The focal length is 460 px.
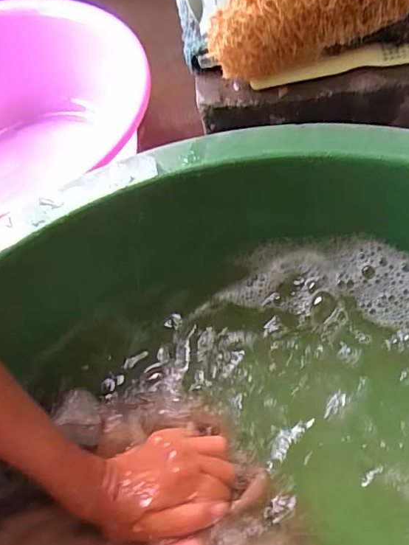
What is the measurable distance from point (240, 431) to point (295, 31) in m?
0.35

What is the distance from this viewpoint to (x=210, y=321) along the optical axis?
0.46 metres

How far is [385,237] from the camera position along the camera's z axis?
44.3 cm

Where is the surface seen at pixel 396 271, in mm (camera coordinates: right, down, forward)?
(194, 3, 431)

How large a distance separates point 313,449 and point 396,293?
0.17 metres

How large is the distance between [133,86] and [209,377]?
474 millimetres

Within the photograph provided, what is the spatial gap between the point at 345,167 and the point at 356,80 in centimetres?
9.1

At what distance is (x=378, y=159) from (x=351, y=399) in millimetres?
214

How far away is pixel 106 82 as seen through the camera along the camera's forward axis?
75.9 cm

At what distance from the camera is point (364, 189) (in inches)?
16.41

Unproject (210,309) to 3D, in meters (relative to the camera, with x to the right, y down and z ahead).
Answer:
(0.013, 0.044, 0.464)

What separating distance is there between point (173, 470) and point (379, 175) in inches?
12.08

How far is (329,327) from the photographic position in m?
0.43

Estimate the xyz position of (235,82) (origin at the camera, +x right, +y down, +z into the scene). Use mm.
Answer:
(38, -167, 468)

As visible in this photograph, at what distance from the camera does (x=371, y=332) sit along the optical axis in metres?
0.42

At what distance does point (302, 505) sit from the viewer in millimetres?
360

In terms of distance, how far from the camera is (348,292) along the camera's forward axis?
43.6 centimetres

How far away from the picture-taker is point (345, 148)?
413 millimetres
